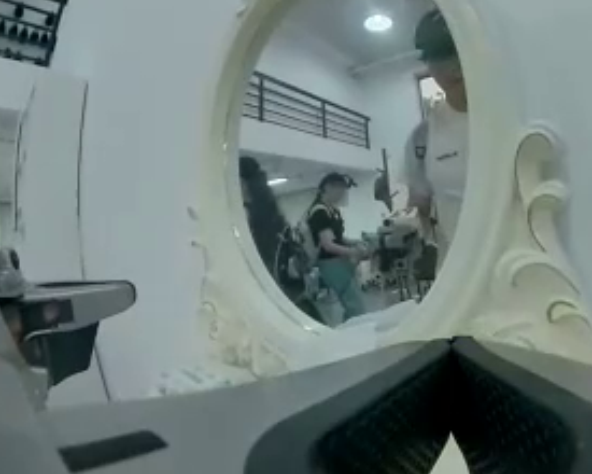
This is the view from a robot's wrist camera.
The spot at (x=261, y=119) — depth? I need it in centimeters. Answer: Looks like 59.2 centimeters.
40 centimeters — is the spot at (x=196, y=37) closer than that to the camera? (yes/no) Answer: No
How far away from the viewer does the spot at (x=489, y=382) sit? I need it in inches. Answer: 3.0 inches from the camera.
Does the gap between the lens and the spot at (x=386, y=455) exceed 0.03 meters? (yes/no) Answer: Yes
